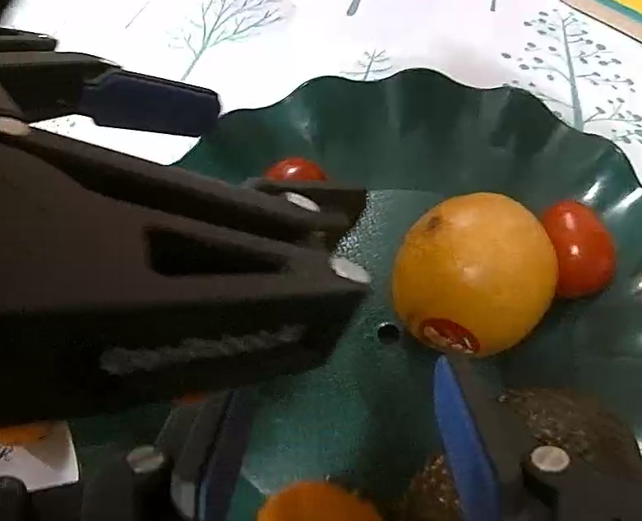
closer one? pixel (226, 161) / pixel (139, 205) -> Pixel (139, 205)
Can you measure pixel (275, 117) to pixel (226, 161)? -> 0.030 metres
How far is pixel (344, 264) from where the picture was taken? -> 0.084 metres
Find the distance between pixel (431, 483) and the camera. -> 0.120 metres
